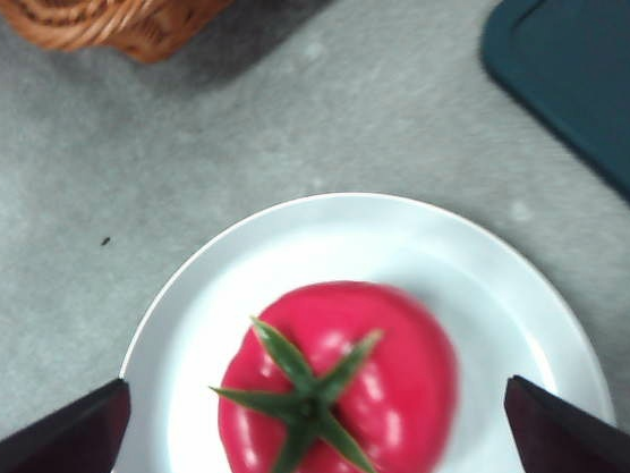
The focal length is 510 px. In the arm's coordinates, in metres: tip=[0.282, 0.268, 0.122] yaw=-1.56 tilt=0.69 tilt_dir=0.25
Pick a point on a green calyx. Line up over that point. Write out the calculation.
Green calyx: at (304, 407)
Spot straight below the gripper: (334, 398)
Error right in the image ≈ -0.009 m
Error up in the image ≈ -0.003 m
Image right, in the arm's axes = (cos(yaw), sin(yaw)) = (cos(-1.56), sin(-1.56)) = (0.011, -1.000)
Image up, in the arm's axes = (-sin(yaw), cos(yaw)) = (1.000, 0.011)
Move = error right · image right + error up · image up = -0.009 · (0.011, -1.000) + (-0.003) · (1.000, 0.011) = (-0.003, 0.009) m
Target = tip + move = (0.282, 0.268) + (-0.003, 0.009) = (0.279, 0.277) m
Distance to move = √((-0.003)² + 0.009²) = 0.009 m
Lined up before the move (within 0.02 m)? 0.009 < 0.02, so yes
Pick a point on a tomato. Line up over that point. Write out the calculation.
Tomato: at (390, 411)
Spot straight below the gripper: (334, 398)
Error right in the image ≈ 0.016 m
Error up in the image ≈ -0.003 m
Image right, in the arm's axes = (cos(yaw), sin(yaw)) = (cos(-1.56), sin(-1.56)) = (0.011, -1.000)
Image up, in the arm's axes = (-sin(yaw), cos(yaw)) = (1.000, 0.011)
Move = error right · image right + error up · image up = 0.016 · (0.011, -1.000) + (-0.003) · (1.000, 0.011) = (-0.003, -0.016) m
Target = tip + move = (0.282, 0.268) + (-0.003, -0.016) = (0.279, 0.252) m
Distance to move = √((-0.003)² + (-0.016)²) = 0.016 m
Lined up before the move (within 0.02 m)? 0.016 < 0.02, so yes
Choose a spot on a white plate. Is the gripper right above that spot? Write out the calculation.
White plate: at (510, 326)
Spot straight below the gripper: (334, 398)
Error right in the image ≈ 0.061 m
Error up in the image ≈ 0.031 m
Image right, in the arm's axes = (cos(yaw), sin(yaw)) = (cos(-1.56), sin(-1.56)) = (0.011, -1.000)
Image up, in the arm's axes = (-sin(yaw), cos(yaw)) = (1.000, 0.011)
Move = error right · image right + error up · image up = 0.061 · (0.011, -1.000) + 0.031 · (1.000, 0.011) = (0.032, -0.061) m
Target = tip + move = (0.282, 0.268) + (0.032, -0.061) = (0.314, 0.207) m
Distance to move = √(0.032² + (-0.061)²) = 0.069 m
Lined up (within 0.02 m)? 0.069 ≥ 0.02, so no
